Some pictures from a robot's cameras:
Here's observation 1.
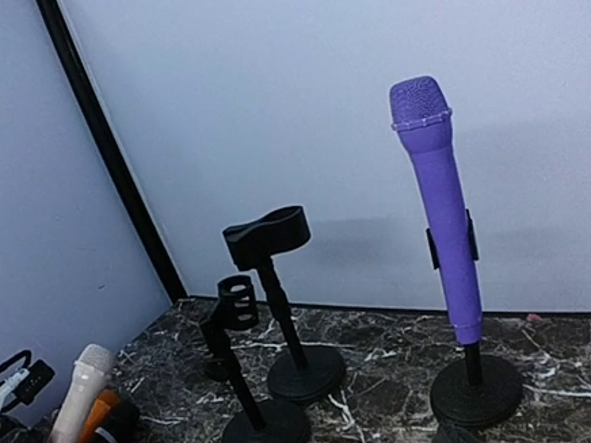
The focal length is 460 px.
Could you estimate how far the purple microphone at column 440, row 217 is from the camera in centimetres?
36.1
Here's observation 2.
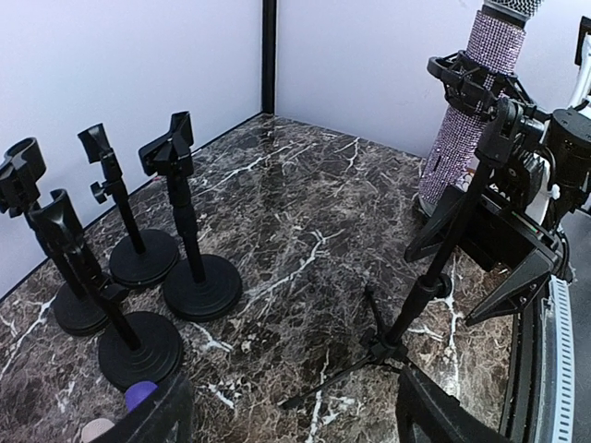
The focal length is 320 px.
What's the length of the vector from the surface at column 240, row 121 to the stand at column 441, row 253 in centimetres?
76.6
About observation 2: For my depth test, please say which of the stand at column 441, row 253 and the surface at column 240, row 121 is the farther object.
surface at column 240, row 121
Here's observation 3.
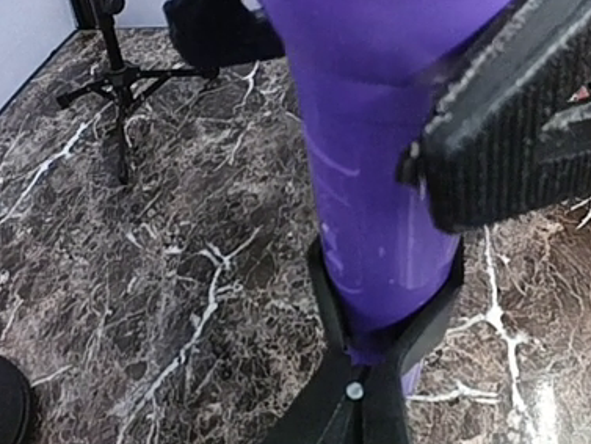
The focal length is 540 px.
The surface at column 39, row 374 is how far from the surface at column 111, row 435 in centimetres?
8.3
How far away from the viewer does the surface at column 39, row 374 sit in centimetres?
37.3
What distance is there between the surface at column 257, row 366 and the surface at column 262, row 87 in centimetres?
34.6
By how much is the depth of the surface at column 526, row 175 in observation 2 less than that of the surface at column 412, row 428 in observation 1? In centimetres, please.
30.9
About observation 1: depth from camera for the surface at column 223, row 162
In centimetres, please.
76.9
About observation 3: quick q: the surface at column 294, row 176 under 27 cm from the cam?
no
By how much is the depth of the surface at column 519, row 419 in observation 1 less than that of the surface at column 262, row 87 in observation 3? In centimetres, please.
17.2
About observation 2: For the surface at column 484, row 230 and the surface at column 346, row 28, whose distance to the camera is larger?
surface at column 346, row 28
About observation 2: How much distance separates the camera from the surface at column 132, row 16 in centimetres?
44.0
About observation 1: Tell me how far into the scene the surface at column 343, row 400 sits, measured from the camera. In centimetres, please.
55.5
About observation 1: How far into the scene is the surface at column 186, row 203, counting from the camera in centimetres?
86.4
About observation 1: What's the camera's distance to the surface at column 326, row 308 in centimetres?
76.7
